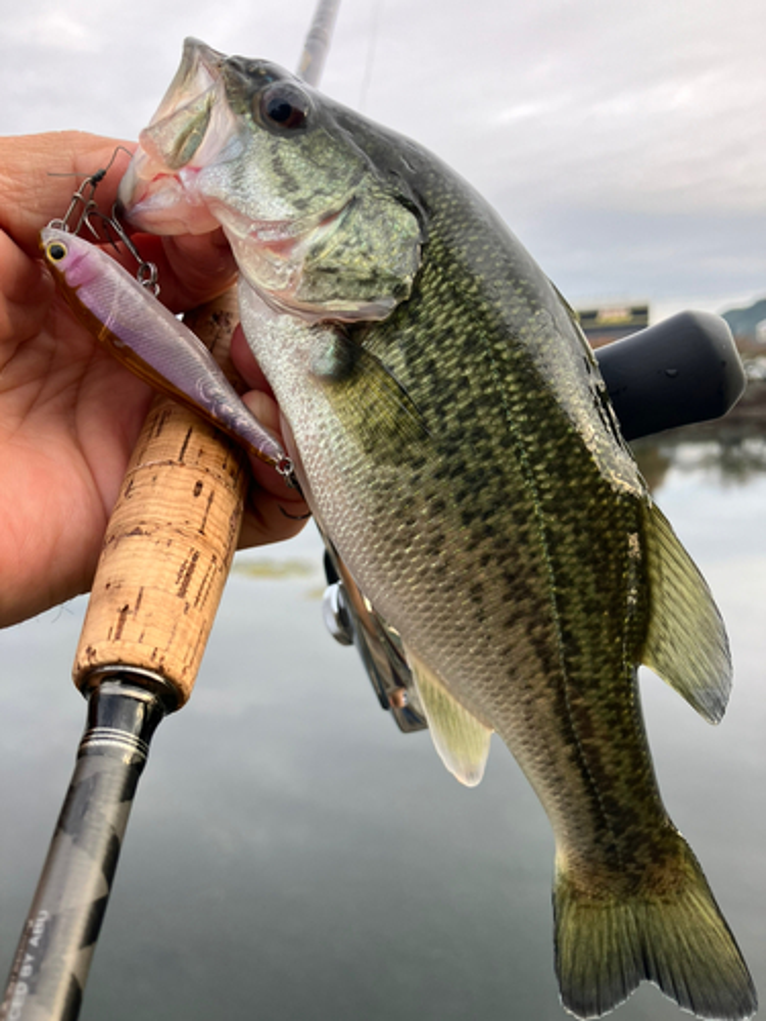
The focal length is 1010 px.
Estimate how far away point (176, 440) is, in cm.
28.4
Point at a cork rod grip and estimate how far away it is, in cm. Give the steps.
Location: (168, 540)
Edges: (135, 666), (229, 290)
Size in the image = √((229 - 135)² + (666 - 290)²) = 388 px
Actual size ≈ 10.1 cm
Distance from the camera = focal length × actual size / size in the image = 1010 × 10.1 / 388 = 26.3 cm
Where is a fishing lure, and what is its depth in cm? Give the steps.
Location: (148, 327)
Edges: (54, 221), (282, 474)
Size in the image = √((282 - 54)² + (474 - 221)²) = 341 px
Actual size ≈ 9.1 cm
Distance from the camera = focal length × actual size / size in the image = 1010 × 9.1 / 341 = 27.0 cm
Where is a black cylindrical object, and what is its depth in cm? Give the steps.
Location: (673, 374)
Edges: (609, 395), (736, 352)
Size in the image = √((736 - 609)² + (395 - 352)²) = 134 px
Actual size ≈ 3.7 cm
Distance from the camera = focal length × actual size / size in the image = 1010 × 3.7 / 134 = 27.9 cm
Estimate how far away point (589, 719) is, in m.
0.267
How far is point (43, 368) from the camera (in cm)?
34.1
